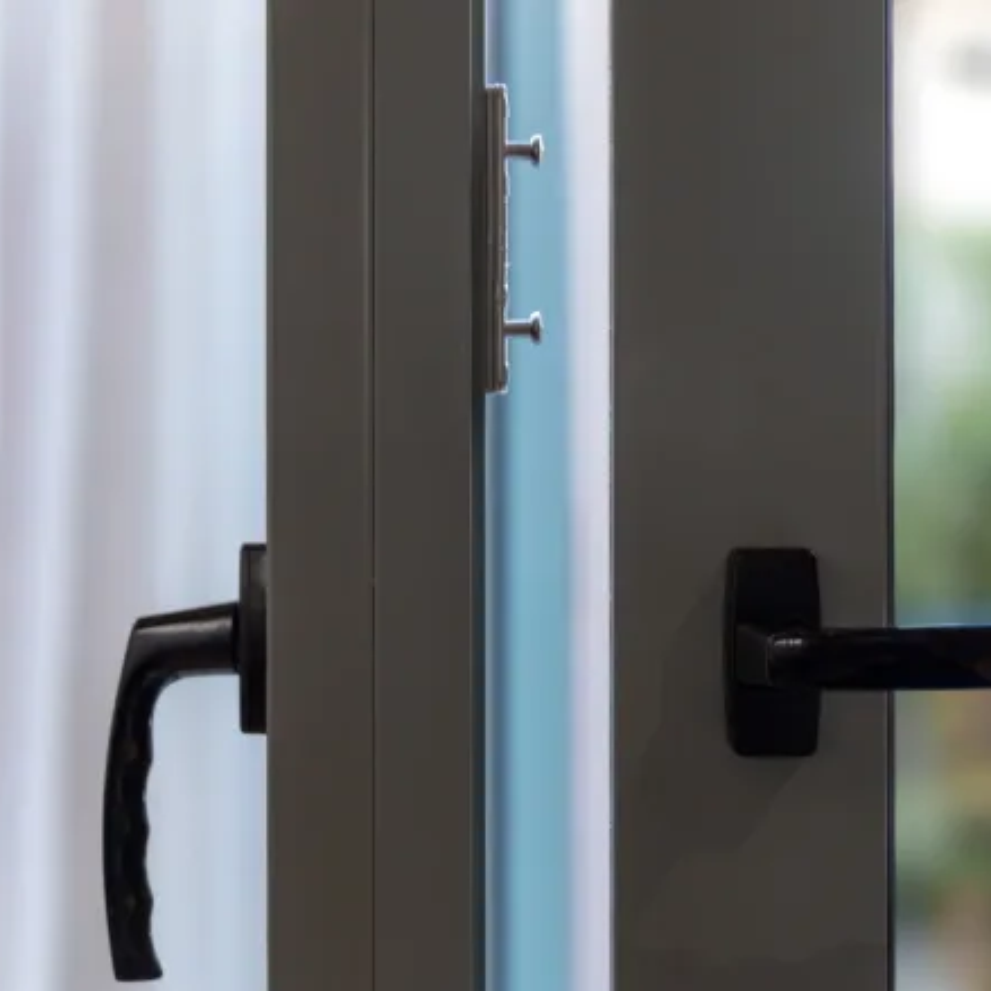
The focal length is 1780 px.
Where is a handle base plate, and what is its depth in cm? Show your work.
Position in the image: (770, 610)
Edge pixels: (770, 549), (770, 757)
Apparent size = 757 − 549 = 208 px
Actual size ≈ 6.7 cm
Depth = focal length × actual size ÷ apparent size = 1780 × 6.7 ÷ 208 = 57.3 cm
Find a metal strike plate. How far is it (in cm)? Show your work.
Position in the image: (500, 238)
Edge pixels: (497, 393), (500, 84)
Apparent size = √((500 − 497)² + (393 − 84)²) = 309 px
Actual size ≈ 9.9 cm
Depth = focal length × actual size ÷ apparent size = 1780 × 9.9 ÷ 309 = 57.0 cm
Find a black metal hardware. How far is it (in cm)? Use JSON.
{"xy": [895, 658], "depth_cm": 54.1}
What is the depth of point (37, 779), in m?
0.715
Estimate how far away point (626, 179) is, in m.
0.577
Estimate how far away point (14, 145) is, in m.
0.701
